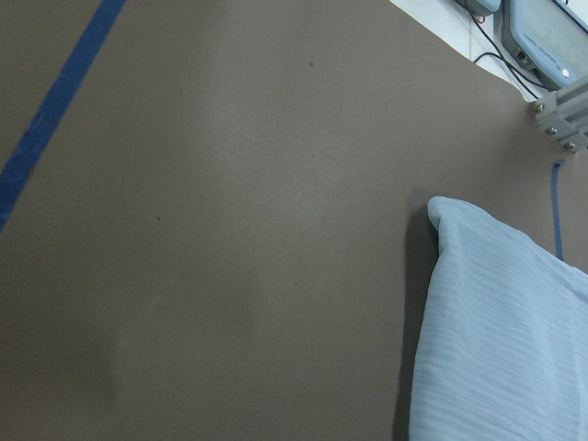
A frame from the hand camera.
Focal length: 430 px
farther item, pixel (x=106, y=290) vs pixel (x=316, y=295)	pixel (x=316, y=295)
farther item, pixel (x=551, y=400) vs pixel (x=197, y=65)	pixel (x=551, y=400)
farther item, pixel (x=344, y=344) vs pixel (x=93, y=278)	pixel (x=344, y=344)
